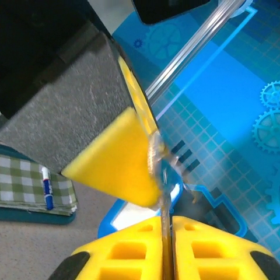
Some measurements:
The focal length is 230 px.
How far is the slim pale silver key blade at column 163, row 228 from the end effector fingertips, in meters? 0.02 metres
